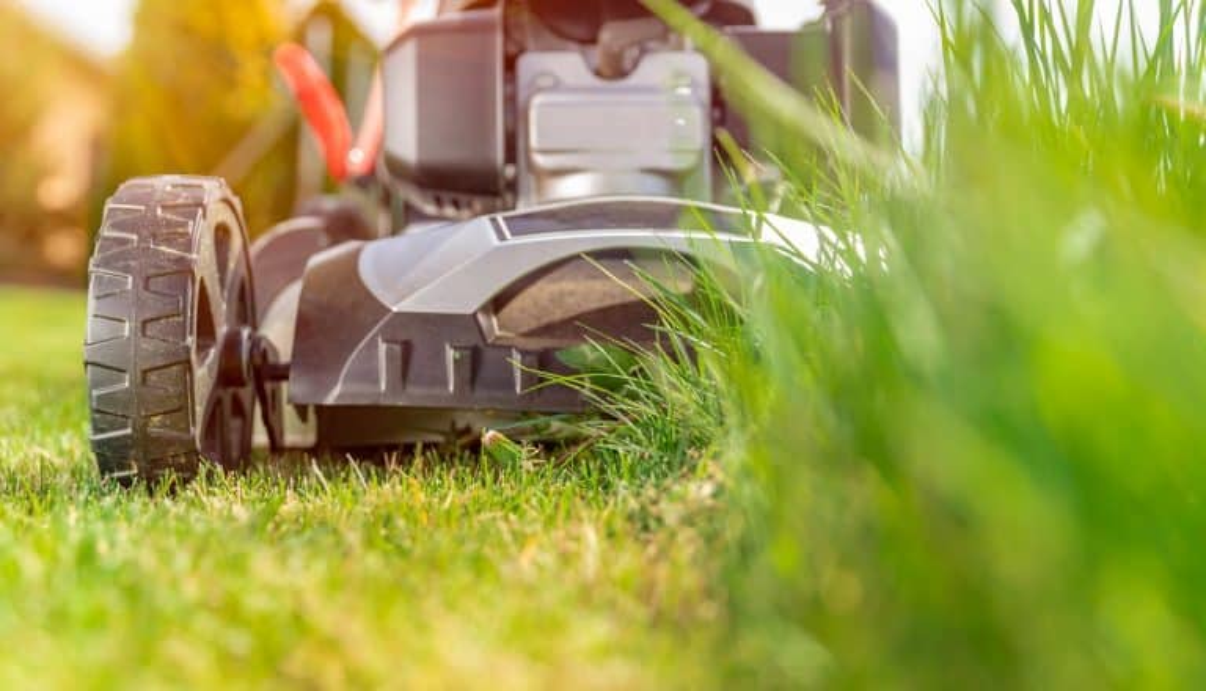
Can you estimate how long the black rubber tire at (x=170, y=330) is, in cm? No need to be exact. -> The span of the black rubber tire at (x=170, y=330) along its longest direction is 19 cm.
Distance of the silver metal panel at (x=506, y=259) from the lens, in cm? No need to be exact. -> The silver metal panel at (x=506, y=259) lies at roughly 135 cm from the camera.
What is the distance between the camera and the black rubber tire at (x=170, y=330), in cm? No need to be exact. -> In camera coordinates, the black rubber tire at (x=170, y=330) has a depth of 125 cm.
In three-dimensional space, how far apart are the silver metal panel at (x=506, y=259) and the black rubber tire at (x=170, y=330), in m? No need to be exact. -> The distance separating the silver metal panel at (x=506, y=259) and the black rubber tire at (x=170, y=330) is roughly 0.24 m.
